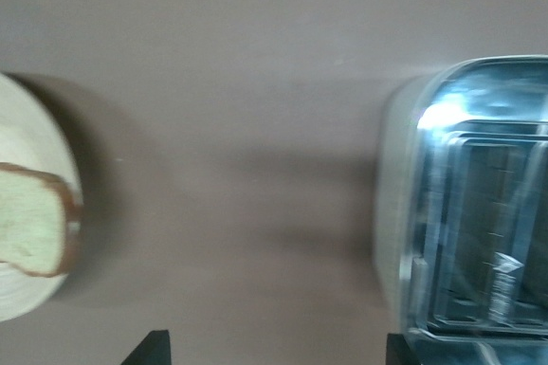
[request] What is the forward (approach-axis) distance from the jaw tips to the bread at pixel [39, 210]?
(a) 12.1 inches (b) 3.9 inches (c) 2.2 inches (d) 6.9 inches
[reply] (a) 12.1 inches
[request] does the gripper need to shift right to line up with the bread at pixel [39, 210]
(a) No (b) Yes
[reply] (a) No
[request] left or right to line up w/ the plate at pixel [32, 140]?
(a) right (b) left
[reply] (b) left
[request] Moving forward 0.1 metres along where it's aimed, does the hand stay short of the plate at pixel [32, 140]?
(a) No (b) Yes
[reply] (b) Yes
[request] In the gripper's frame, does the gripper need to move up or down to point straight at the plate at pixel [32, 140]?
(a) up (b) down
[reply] (a) up
